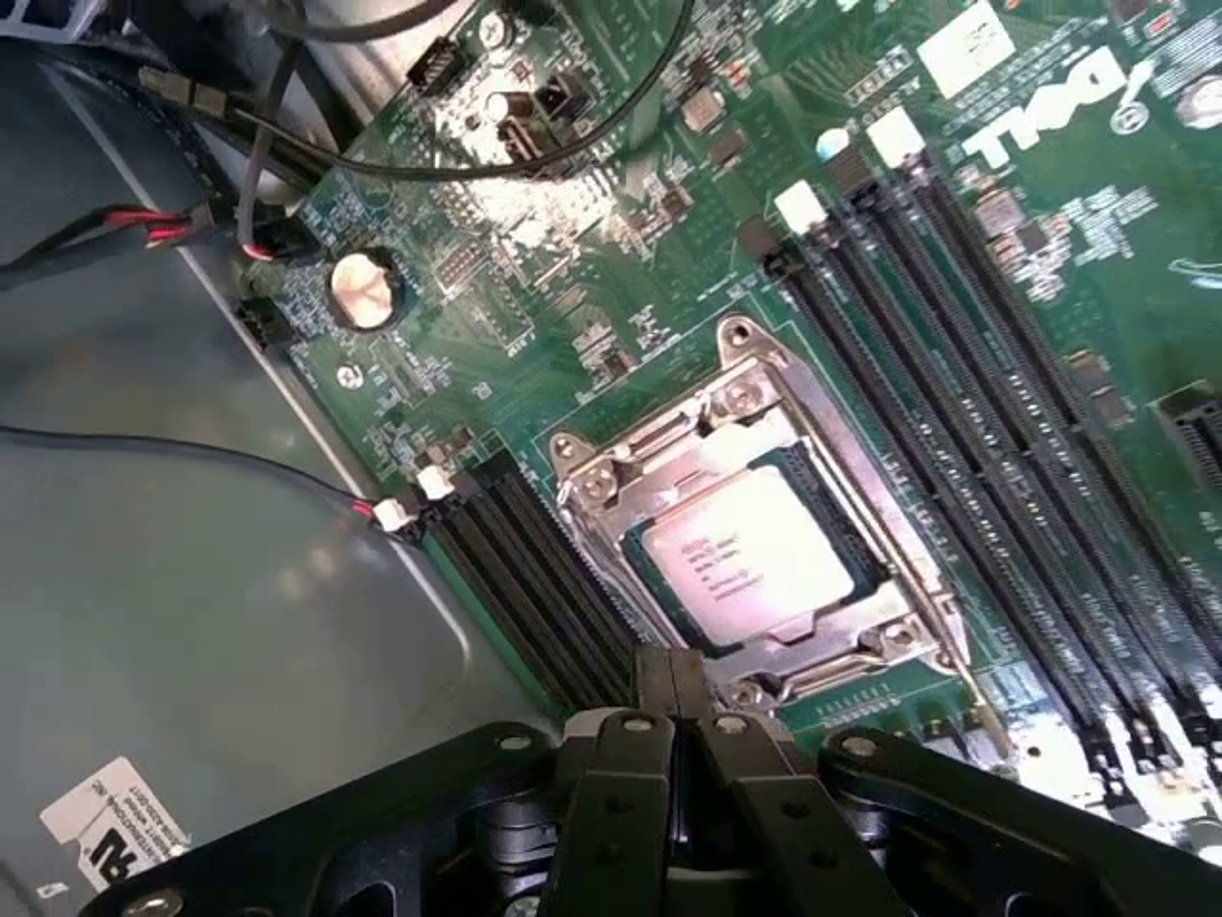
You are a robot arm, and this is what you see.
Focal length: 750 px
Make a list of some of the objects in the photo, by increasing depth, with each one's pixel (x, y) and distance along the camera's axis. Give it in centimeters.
1. green motherboard: [991, 230], 14.8 cm
2. black cable: [81, 255], 16.6 cm
3. black cable: [92, 220], 17.3 cm
4. black cable: [285, 69], 17.8 cm
5. black cable: [142, 444], 18.2 cm
6. silver computer processor: [747, 522], 18.3 cm

